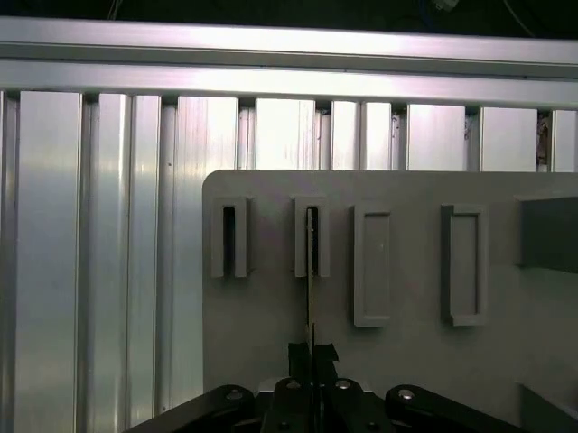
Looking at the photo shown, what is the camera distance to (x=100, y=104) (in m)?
0.18

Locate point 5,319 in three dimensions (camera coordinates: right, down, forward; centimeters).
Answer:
(-14.5, 5.1, 18.1)

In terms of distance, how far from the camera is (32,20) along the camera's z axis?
0.589 ft

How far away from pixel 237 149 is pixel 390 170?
79mm

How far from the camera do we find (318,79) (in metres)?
0.19

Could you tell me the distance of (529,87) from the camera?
0.621 feet

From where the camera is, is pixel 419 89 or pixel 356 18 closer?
pixel 419 89

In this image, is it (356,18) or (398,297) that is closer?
(398,297)

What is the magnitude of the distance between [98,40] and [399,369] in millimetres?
227

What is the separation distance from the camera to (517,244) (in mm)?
181

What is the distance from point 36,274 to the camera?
0.597 feet

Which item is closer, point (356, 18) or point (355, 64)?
point (355, 64)

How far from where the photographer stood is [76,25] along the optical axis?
180 millimetres

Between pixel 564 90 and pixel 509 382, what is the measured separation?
15.7cm

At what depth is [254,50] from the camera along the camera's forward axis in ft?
0.61

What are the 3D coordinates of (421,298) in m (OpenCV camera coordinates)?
(0.066, 0.039, 0.179)

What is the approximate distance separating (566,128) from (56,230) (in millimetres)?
275

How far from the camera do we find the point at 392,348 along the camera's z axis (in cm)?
17.9

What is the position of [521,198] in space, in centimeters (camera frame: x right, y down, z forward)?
(11.9, -1.2, 18.1)

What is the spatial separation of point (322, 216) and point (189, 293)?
0.08 m

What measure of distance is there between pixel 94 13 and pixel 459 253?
3.974ft
